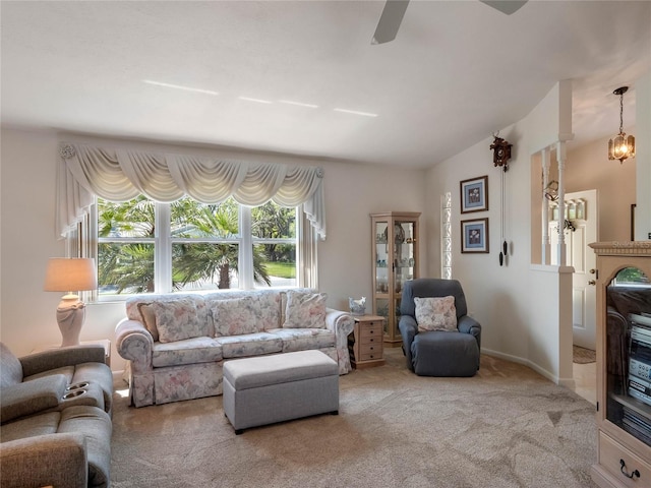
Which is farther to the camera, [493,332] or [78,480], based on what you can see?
[493,332]

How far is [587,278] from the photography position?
16.1ft

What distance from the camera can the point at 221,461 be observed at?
240 cm

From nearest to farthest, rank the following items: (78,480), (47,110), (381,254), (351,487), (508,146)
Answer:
(78,480) → (351,487) → (47,110) → (508,146) → (381,254)

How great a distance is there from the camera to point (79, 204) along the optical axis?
3.85m

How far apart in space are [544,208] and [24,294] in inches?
209

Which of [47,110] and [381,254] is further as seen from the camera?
[381,254]

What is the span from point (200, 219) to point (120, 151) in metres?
1.08

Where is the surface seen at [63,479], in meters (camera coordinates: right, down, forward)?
(-0.99, 0.89, 1.45)

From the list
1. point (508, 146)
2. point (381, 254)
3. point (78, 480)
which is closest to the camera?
point (78, 480)

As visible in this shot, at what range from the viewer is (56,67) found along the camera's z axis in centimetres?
281

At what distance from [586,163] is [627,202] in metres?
0.79

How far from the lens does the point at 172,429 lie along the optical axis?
284 cm

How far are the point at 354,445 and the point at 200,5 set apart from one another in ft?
9.60

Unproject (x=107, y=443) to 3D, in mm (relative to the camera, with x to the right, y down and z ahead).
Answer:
(-1069, 979, 1886)

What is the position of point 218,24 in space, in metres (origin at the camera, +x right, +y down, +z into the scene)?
(-0.69, -1.41, 2.47)

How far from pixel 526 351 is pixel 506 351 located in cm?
30

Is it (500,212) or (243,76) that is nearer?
(243,76)

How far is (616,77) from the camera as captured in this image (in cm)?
350

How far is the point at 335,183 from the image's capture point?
5.18 meters

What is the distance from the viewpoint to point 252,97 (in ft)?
11.3

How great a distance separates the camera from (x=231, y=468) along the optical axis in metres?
2.32

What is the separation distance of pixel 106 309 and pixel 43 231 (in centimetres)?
97
